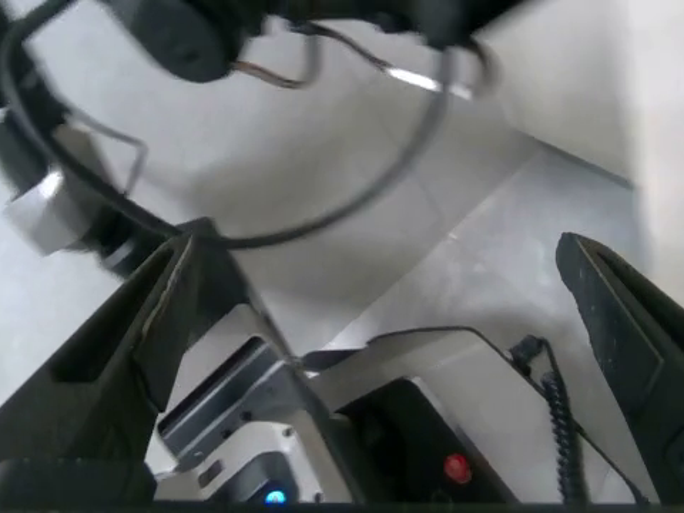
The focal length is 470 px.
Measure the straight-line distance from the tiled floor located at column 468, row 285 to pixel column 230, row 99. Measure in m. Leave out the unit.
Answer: 0.544
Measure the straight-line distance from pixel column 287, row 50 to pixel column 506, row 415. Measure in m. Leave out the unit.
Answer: 0.600
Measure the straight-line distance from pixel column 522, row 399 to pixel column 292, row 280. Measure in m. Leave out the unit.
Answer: 0.477
